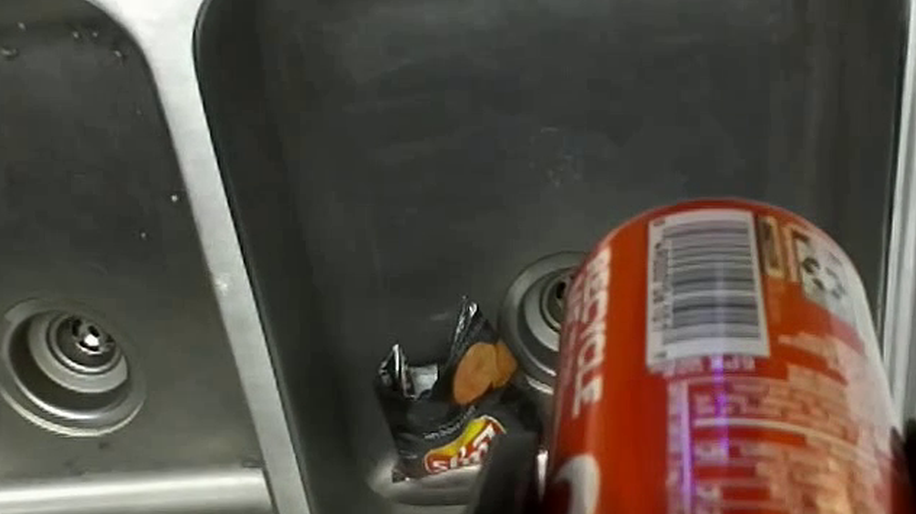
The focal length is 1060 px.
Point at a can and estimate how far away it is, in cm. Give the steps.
Position in the image: (719, 439)
Opposite edges: (548, 458), (901, 452)
Size in pixels = sqrt((901 - 548)^2 + (458 - 452)^2) = 353 px
Physical size ≈ 4.9 cm
Distance from the camera = focal length * physical size / size in pixels = 1060 * 4.9 / 353 = 14.7 cm
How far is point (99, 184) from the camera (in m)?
0.708
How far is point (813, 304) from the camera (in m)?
0.158
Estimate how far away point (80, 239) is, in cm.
73.1
